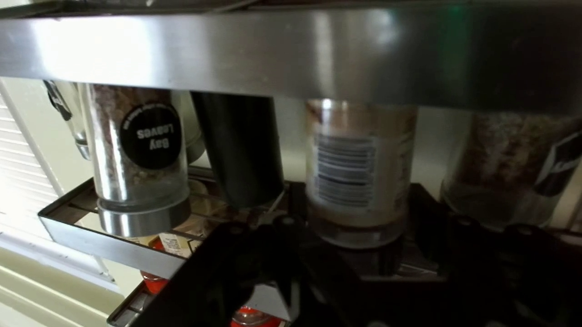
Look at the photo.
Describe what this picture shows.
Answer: It is an upside-down view of a metal rack holding spice jars and a black cylinder, with dark gripper fingers reaching in from the bottom edge.
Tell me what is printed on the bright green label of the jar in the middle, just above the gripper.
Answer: That jar's label isn't green; it is a whitish label with blurry dark printing on it.
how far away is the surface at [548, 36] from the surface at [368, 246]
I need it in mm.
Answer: ~90 mm
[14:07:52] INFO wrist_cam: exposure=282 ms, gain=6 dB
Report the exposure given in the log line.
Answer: 282 ms
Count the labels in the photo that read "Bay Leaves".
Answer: Just one
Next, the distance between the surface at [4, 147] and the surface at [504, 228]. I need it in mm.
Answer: ~716 mm
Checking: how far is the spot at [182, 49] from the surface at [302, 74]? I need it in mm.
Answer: ~42 mm
